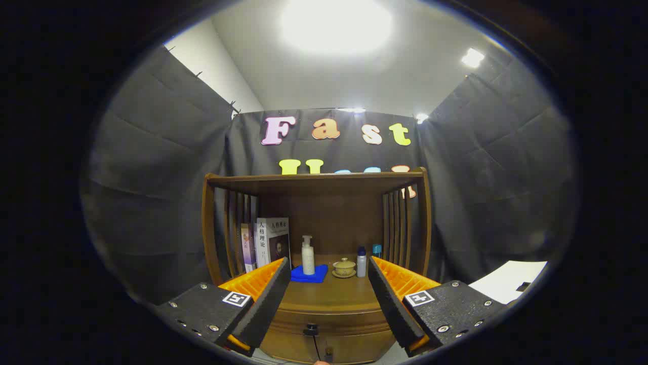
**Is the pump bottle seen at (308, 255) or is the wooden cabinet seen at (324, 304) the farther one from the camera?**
That's the pump bottle.

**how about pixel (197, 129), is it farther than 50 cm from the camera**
yep

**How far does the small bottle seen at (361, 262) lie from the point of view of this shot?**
The depth is 51.1 cm.

